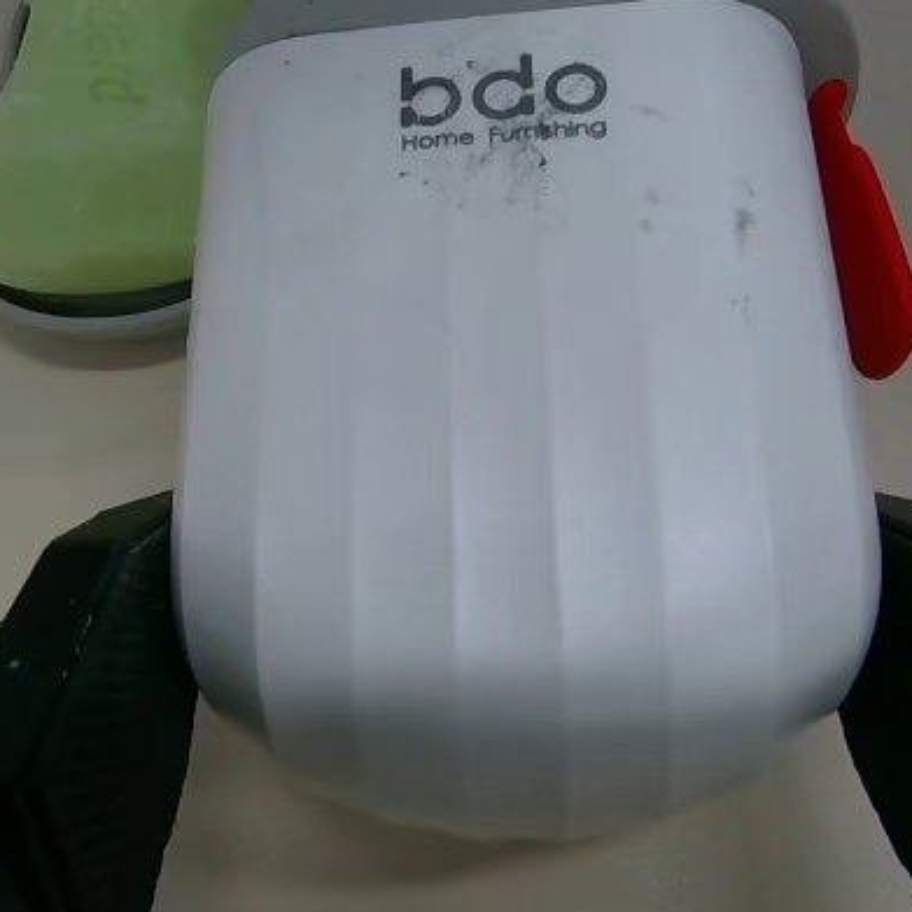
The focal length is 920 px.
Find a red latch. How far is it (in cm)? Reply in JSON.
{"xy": [866, 257], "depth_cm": 9.4}
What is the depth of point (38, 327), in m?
0.141
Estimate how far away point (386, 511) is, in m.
0.070
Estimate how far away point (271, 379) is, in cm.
7.5
